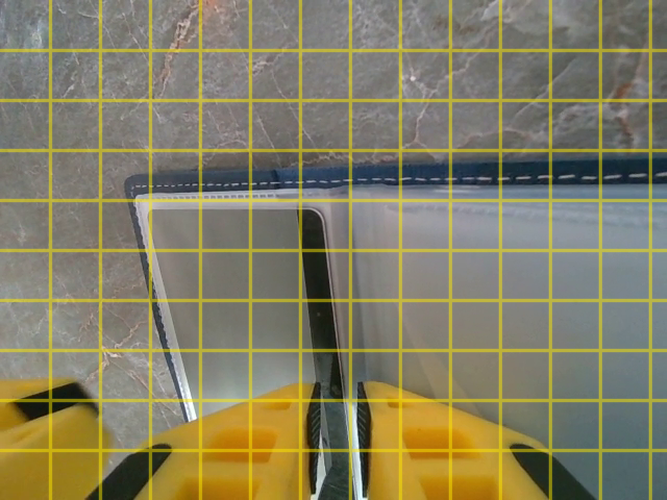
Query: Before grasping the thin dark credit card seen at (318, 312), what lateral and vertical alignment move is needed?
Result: 0.5 centimetres left and 1.8 centimetres up.
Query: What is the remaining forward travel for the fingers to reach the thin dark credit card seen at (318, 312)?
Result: 0.9 centimetres.
